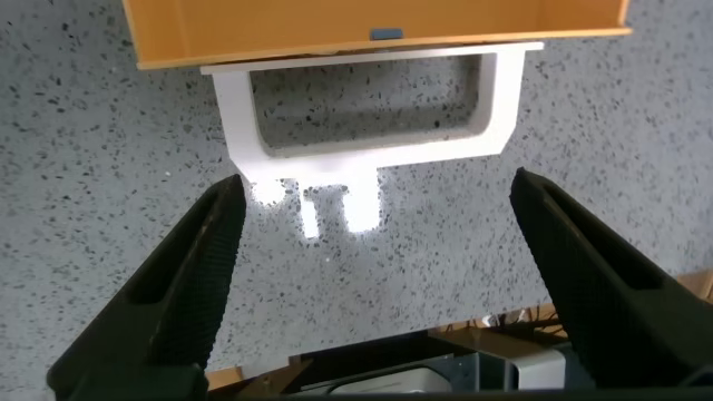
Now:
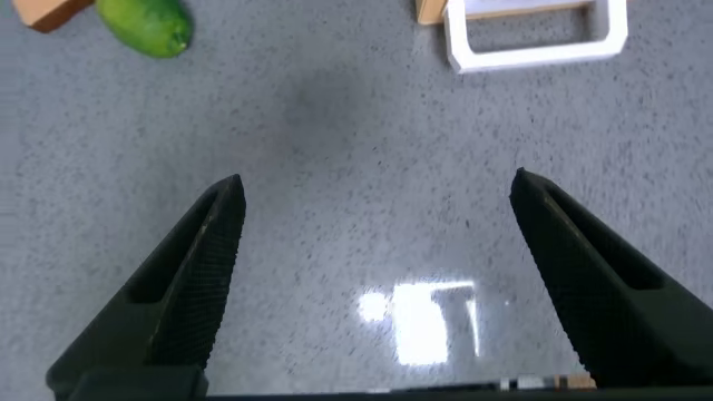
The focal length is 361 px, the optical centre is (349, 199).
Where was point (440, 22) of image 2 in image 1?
out of view
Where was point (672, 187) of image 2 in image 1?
[570, 84]
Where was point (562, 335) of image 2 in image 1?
[401, 291]
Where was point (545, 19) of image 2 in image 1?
out of view
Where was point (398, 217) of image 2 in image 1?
[129, 139]
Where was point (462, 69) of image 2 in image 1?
out of view
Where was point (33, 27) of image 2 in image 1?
out of view
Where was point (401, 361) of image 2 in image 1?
hidden
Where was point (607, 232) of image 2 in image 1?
on the gripper
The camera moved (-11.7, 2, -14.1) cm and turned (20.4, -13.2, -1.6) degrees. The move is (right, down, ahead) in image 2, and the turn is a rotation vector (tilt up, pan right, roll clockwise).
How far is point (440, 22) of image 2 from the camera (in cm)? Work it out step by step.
Same point in image 1: out of view, so can't triangulate
Depth: about 34.2 cm
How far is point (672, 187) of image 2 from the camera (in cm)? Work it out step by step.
Same point in image 1: (570, 84)
Lens distortion: small
With the camera's turn undone = (570, 84) rotated by (-20.4, 13.2, 1.6) degrees = (692, 216)
Disparity in y = 216 - 187 = 29 px
Pixels from centre = 216 - 199 = 17 px
Depth = (focal length * move down - pixels from centre * move ahead) / disparity = (361 * 2 - 17 * (-14.1)) / 29 = (722 - (-239.7)) / 29 = 961.7 / 29 = 33.2 cm
